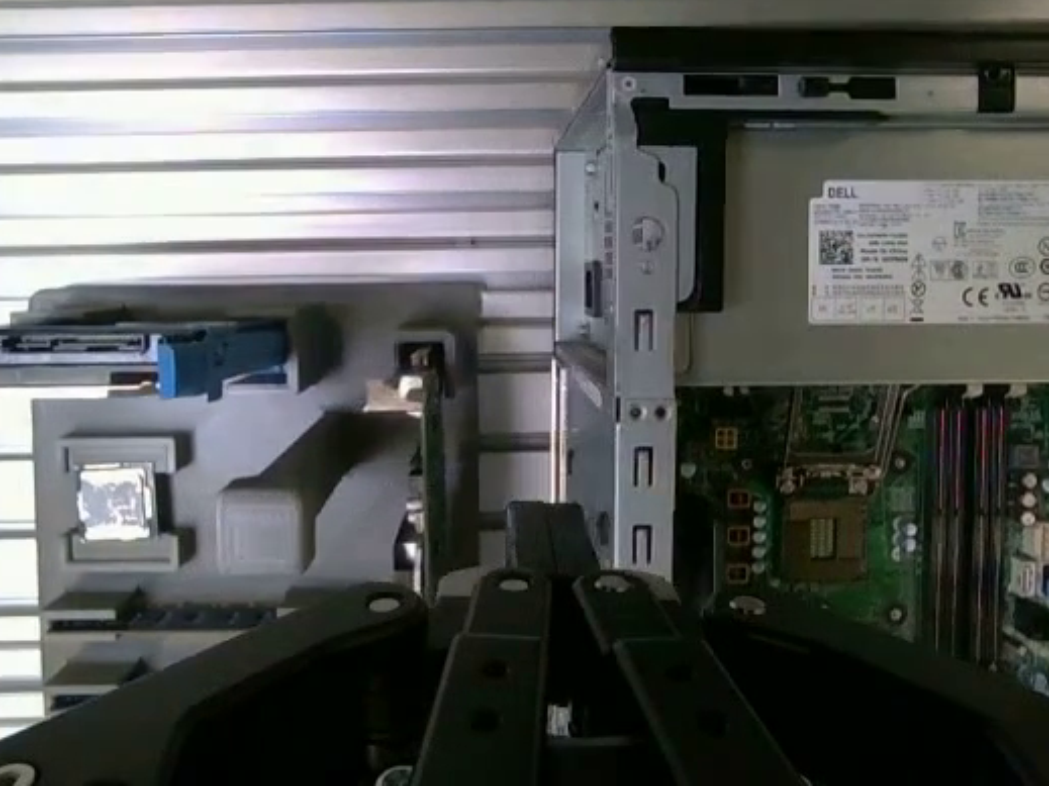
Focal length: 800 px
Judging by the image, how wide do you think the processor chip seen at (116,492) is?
3.6 centimeters.
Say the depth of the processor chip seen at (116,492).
37.5 centimeters.
